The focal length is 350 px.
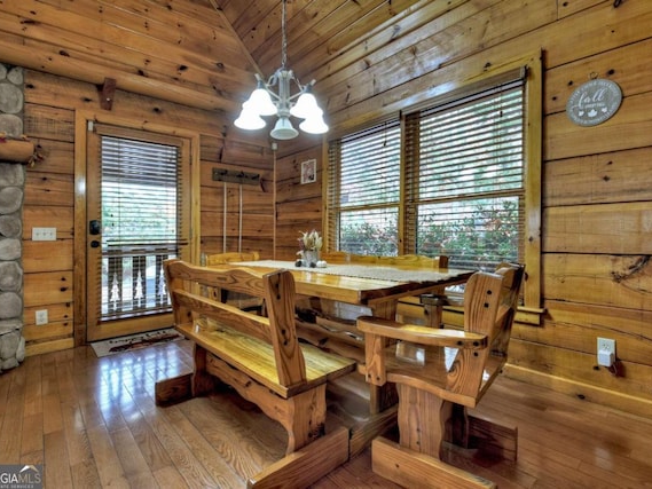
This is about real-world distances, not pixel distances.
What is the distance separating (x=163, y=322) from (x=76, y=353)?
31.0 inches

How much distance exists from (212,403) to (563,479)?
175cm

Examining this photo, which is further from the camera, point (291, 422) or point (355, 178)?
point (355, 178)

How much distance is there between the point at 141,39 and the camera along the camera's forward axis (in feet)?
10.8

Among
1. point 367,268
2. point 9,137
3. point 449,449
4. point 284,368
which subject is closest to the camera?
point 284,368

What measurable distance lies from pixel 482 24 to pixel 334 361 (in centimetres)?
246

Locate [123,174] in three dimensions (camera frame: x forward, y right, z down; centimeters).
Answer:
(342, -194, -67)

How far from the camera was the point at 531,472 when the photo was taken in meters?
1.43

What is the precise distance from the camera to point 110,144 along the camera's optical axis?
11.0 ft

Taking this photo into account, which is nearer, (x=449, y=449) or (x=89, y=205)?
(x=449, y=449)

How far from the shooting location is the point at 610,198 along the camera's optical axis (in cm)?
192

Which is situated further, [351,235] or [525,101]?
[351,235]

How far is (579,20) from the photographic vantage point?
2.01m

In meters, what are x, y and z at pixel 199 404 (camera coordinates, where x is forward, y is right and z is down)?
(2.06, -0.73, 0.93)

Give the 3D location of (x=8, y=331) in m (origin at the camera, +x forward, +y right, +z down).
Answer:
(2.61, -2.29, 0.63)

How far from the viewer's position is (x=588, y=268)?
2008 mm

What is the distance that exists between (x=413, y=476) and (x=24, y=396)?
2316 mm

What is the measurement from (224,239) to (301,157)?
1293 mm

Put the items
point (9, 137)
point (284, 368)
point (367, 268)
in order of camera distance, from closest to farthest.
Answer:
point (284, 368) < point (367, 268) < point (9, 137)

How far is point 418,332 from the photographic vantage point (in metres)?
1.16

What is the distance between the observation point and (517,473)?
1.43 metres

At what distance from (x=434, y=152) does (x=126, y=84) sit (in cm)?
284

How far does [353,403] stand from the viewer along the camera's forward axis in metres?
2.04
